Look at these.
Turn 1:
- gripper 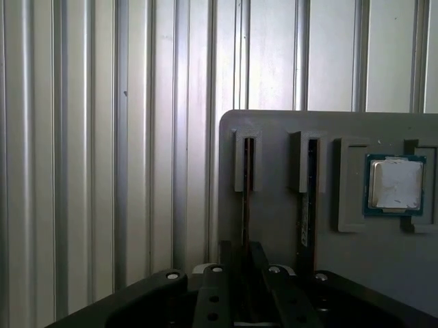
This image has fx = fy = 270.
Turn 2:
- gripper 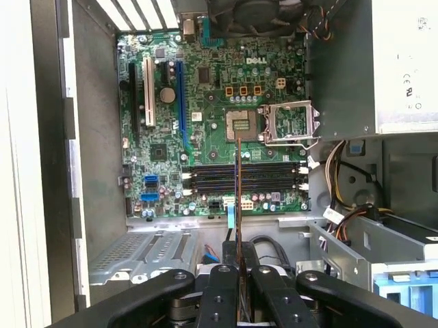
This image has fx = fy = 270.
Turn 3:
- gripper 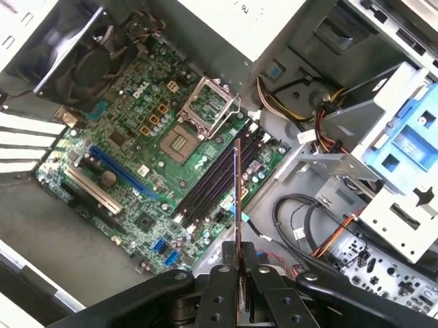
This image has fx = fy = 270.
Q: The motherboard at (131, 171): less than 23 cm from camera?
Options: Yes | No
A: No
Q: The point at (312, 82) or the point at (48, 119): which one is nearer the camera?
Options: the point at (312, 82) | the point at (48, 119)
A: the point at (48, 119)
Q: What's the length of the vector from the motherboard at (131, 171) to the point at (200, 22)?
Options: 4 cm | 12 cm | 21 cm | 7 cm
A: 21 cm
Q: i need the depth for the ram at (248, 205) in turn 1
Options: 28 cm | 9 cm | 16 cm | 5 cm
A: 16 cm
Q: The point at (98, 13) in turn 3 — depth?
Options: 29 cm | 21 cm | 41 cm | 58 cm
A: 21 cm
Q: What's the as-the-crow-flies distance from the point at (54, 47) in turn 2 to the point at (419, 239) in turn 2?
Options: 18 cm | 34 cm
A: 34 cm
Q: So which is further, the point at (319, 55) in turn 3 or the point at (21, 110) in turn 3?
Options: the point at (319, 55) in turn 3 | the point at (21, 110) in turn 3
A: the point at (319, 55) in turn 3
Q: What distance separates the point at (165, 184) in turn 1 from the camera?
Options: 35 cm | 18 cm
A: 18 cm
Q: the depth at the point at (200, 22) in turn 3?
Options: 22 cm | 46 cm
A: 22 cm
